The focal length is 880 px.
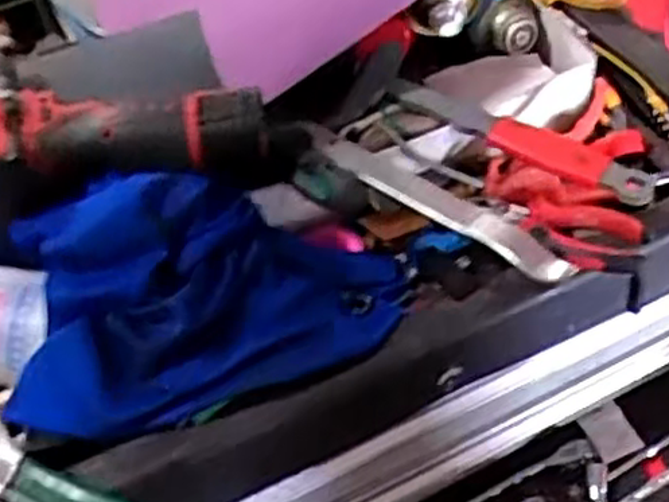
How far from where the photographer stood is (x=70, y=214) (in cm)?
56.5

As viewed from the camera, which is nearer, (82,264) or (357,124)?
(82,264)

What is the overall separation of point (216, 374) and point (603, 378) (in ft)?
1.29

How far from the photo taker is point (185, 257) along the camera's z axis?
0.58 metres

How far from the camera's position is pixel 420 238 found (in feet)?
2.12

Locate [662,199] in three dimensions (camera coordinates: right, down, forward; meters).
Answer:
(0.259, -0.040, 0.665)

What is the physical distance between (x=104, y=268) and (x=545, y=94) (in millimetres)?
373

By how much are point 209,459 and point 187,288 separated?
10.8 centimetres

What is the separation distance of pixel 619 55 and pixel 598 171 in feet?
0.92

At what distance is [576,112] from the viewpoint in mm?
733

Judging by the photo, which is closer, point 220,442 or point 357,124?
point 220,442

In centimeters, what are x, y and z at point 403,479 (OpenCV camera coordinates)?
(5.9, 19.1, 74.0)

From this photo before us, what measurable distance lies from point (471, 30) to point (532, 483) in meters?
0.41

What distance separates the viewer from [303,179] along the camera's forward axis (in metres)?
0.59

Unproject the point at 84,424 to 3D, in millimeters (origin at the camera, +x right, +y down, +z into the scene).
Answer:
(-147, 103, 554)

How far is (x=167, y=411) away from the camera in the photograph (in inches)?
21.90

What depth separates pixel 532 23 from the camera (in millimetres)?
753

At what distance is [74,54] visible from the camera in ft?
2.46

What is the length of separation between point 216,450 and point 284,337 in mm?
81

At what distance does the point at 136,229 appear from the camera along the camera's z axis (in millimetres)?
572
